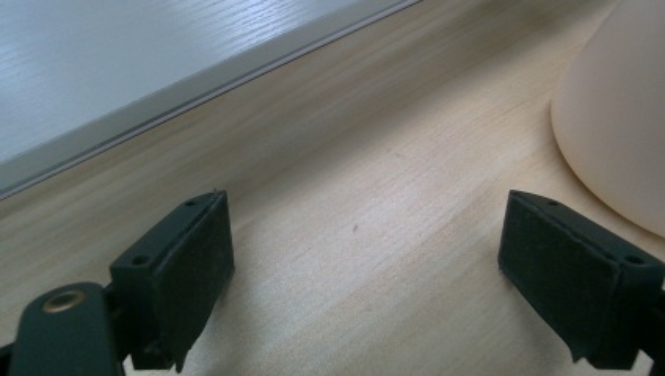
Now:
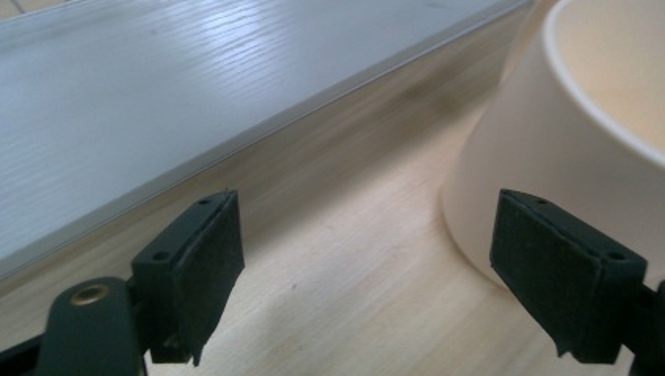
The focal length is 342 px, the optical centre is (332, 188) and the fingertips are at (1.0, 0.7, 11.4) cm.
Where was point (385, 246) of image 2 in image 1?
[475, 181]
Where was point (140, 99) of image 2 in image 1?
out of view
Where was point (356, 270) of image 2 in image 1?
[439, 209]
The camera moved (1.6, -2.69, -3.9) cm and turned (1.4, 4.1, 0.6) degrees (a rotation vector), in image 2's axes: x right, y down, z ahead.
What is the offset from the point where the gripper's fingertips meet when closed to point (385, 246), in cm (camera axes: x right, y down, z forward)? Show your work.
In image 1: (475, 181)
Lens distortion: small
Without the rotation = (475, 181) rotated by (-1.4, -4.1, -0.6) degrees = (447, 188)
Parallax in x = 447 - 385 = 62 px
Pixels from centre = 447 - 332 = 115 px
Depth = (focal length · move right - pixels from centre · move ahead) / parallax = (342 · 1.6 - 115 · (-3.9)) / 62 = (547.2 - (-448.5)) / 62 = 995.7 / 62 = 16.1 cm
Right of the camera = (x - centre x) · depth / focal length = (385 - 332) · 16.1 / 342 = 2.5 cm
Down from the camera = (y - centre y) · depth / focal length = (246 - 188) · 16.1 / 342 = 2.7 cm
From the fingertips = (right, down, depth) - fingertips = (2.5, 2.7, 16.1) - (1.0, 0.7, 11.4) = (1.5, 2.0, 4.7) cm
Between the fingers? no
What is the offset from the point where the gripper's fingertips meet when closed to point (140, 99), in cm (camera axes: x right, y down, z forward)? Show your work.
In image 1: out of view, so can't triangulate
Depth by eye ≈ 17.2 cm
Right of the camera = (x - centre x) · depth / focal length = (140 - 332) · 17.2 / 342 = -9.7 cm
Down from the camera = (y - centre y) · depth / focal length = (99 - 188) · 17.2 / 342 = -4.5 cm
From the fingertips = (right, down, depth) - fingertips = (-9.7, -4.5, 17.2) - (1.0, 0.7, 11.4) = (-10.7, -5.2, 5.8) cm
Between the fingers? no
